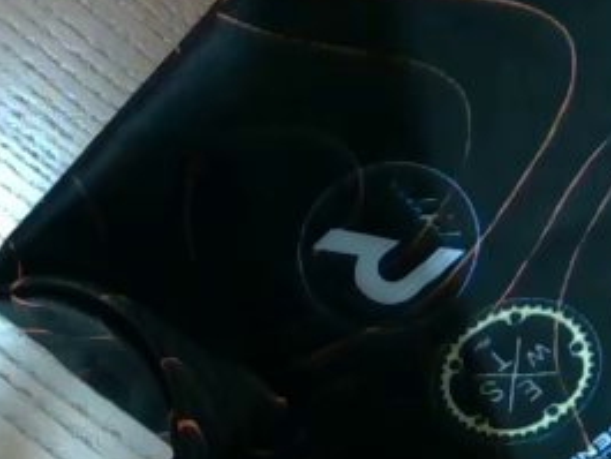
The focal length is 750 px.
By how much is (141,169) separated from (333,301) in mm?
58

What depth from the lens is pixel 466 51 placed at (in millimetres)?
176

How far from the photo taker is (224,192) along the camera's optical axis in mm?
179

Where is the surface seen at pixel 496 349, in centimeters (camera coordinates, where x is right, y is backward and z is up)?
(4.8, -20.2, -3.1)

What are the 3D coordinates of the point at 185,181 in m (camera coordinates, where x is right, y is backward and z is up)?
(-0.029, -0.178, 0.011)

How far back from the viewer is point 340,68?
0.174 metres

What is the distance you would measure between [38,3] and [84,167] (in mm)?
39

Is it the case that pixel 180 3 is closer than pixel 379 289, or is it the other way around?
pixel 180 3

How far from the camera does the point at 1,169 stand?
17.3 centimetres

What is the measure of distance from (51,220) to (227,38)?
6.1 cm

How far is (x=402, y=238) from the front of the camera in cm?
18.8

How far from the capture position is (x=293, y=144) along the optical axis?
177 millimetres

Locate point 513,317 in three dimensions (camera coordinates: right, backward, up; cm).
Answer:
(5.1, -20.0, -2.2)

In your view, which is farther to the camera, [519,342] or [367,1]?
[519,342]

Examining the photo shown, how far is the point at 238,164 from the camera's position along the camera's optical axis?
17.8 centimetres

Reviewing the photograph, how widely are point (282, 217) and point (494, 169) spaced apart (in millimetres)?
50

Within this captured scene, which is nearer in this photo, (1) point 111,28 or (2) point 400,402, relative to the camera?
(1) point 111,28

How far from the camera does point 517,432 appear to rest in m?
0.210

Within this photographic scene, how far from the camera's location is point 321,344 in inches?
7.66

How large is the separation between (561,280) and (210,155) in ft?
0.303
